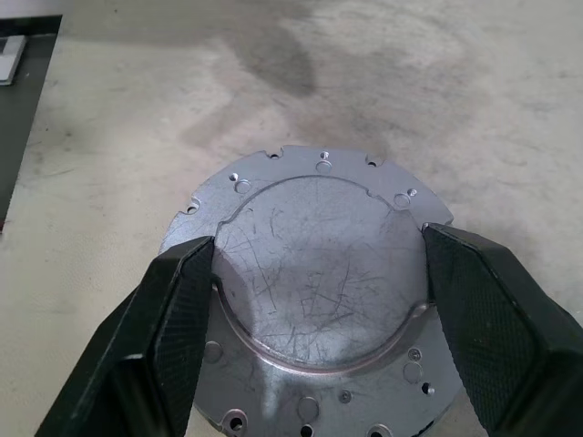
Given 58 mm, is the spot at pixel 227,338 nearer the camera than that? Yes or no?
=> no
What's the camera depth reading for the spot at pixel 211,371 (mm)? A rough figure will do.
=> around 87 mm
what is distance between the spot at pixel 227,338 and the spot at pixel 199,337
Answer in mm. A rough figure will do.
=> around 9 mm
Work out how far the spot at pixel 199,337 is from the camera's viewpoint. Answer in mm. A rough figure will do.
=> around 85 mm
